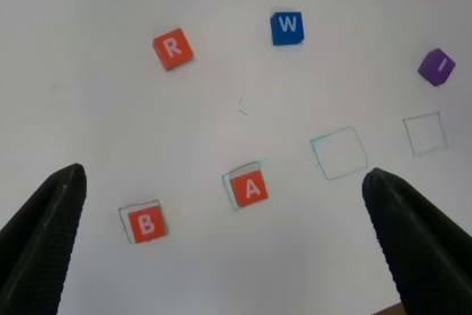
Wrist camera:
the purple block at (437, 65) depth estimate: 16.6 in
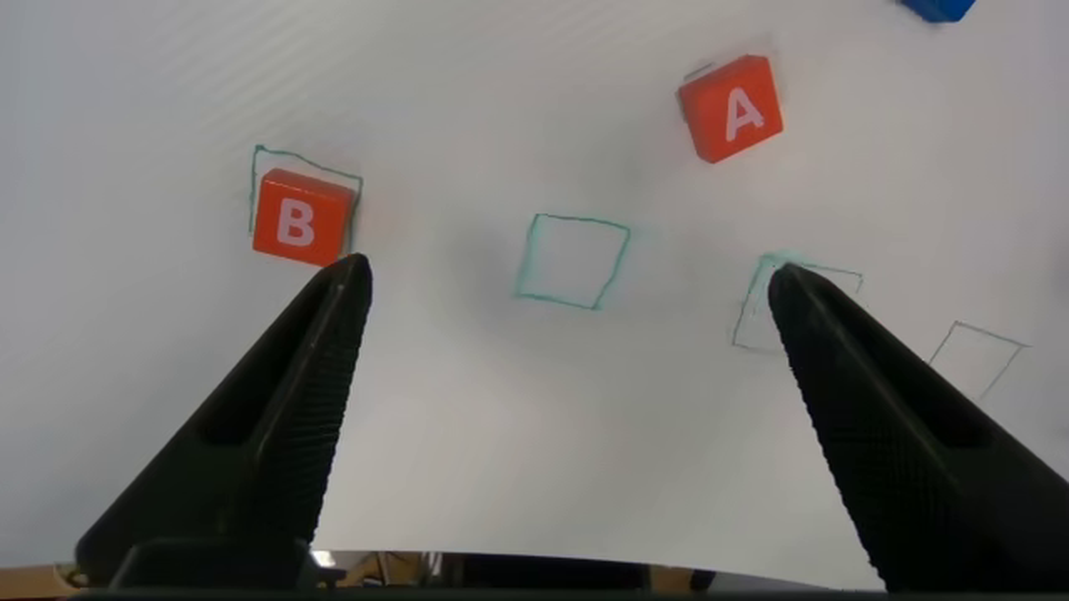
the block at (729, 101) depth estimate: 7.7 in
